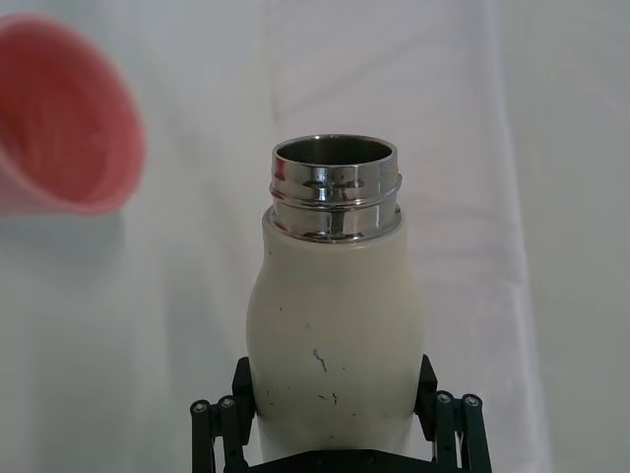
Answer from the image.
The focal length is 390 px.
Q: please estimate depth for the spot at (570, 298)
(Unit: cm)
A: 44.9 cm
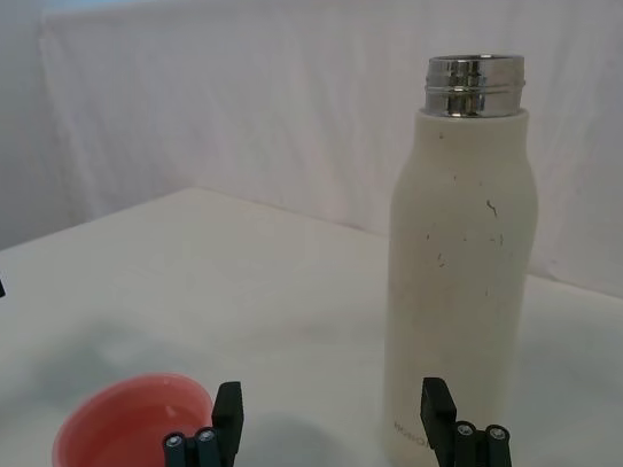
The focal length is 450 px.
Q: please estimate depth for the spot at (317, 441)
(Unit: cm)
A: 28.5 cm
